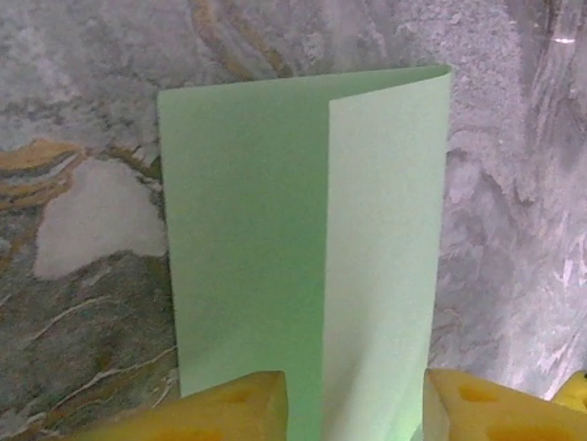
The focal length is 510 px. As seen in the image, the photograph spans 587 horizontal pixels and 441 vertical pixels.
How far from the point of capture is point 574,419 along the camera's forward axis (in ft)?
0.219

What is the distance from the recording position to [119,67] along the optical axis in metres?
0.076

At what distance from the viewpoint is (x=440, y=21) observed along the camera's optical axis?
138 mm

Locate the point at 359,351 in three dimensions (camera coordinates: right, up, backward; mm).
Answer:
(14, -28, -109)

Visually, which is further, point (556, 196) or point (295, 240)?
point (556, 196)

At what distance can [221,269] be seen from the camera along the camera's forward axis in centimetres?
9.2

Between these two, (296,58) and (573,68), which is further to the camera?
(573,68)

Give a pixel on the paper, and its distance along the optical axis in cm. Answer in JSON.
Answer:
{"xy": [300, 243], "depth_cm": 8.8}

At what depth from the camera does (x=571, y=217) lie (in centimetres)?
32.6

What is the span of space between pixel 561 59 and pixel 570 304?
0.254 m

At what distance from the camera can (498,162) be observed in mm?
199

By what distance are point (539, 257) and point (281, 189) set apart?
25.0 cm

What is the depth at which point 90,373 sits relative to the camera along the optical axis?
0.286 feet

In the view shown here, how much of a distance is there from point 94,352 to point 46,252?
2.0cm

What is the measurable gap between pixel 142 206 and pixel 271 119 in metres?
0.025

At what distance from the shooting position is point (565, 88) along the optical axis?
0.792ft

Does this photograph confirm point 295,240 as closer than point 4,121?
No

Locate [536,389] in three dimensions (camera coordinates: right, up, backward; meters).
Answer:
(0.190, -0.133, -0.385)
